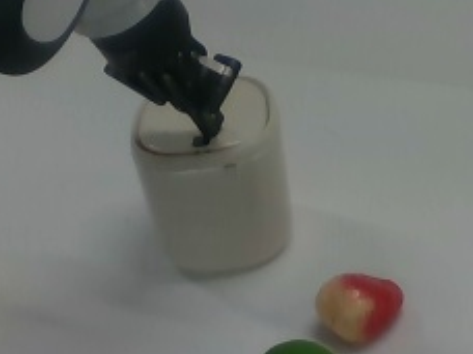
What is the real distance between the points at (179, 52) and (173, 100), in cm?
8.5
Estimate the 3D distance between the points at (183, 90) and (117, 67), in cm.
6.4
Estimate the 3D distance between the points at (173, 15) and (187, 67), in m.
0.048
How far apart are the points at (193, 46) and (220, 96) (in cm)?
4.8
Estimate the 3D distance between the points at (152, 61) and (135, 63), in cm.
1.3
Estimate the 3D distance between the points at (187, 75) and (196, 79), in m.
0.009
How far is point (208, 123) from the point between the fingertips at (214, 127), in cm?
2.1
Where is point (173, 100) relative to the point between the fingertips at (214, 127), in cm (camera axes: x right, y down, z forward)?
-3.1, -2.2, -4.3
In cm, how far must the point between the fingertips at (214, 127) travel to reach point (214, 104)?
7.0
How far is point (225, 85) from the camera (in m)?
0.986
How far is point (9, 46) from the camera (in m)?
0.800
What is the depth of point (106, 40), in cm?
94.1
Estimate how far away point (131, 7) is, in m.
0.910
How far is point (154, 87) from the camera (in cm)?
102.6
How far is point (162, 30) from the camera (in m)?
0.948
